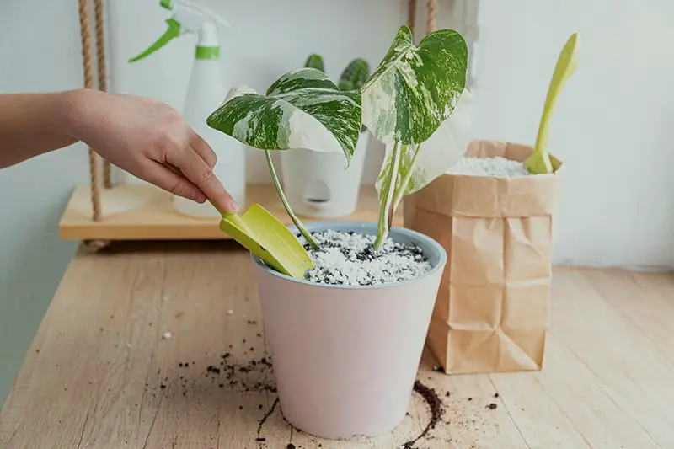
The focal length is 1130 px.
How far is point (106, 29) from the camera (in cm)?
137.2
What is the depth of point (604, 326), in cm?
119.3
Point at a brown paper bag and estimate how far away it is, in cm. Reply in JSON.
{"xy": [489, 264], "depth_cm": 105.4}
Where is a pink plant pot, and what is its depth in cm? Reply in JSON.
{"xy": [347, 343], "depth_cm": 93.7}
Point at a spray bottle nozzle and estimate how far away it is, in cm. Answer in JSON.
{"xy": [162, 40], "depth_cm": 127.7}
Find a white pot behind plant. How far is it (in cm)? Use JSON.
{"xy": [323, 180], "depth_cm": 130.6}
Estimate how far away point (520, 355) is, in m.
1.09
